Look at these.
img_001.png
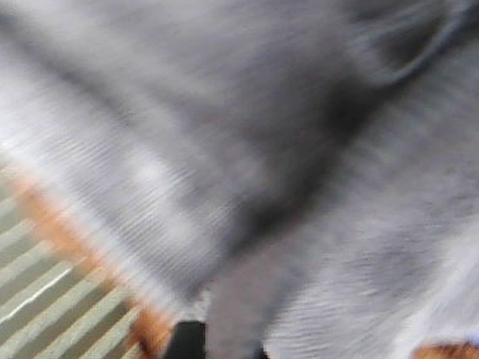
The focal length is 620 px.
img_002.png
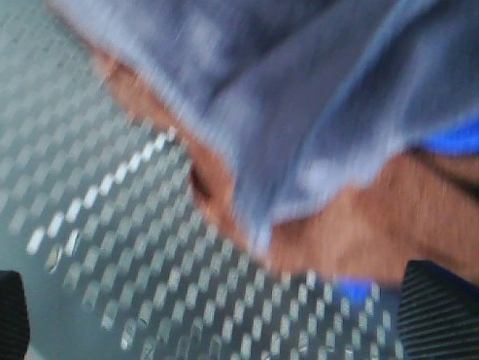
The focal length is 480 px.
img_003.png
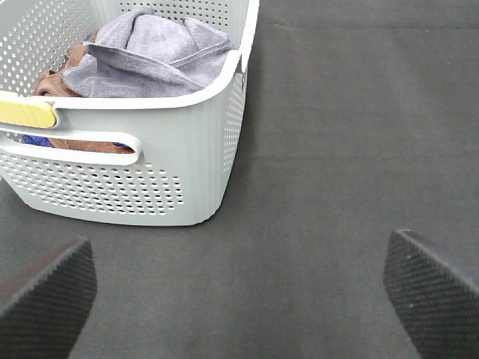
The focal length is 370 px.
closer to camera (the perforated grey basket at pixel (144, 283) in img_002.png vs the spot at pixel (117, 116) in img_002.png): perforated grey basket at pixel (144, 283) in img_002.png
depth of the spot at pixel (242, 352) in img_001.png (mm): 101
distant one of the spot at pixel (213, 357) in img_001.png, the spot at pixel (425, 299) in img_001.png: spot at pixel (425, 299) in img_001.png
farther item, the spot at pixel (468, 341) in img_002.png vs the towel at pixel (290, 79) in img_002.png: towel at pixel (290, 79) in img_002.png
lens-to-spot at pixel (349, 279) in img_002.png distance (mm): 225
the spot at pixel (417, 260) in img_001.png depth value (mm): 147
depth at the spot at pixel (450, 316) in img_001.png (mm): 156
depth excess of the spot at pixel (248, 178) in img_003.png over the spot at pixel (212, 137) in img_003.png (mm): 148
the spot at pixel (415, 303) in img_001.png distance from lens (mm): 153
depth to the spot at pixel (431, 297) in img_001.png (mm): 152
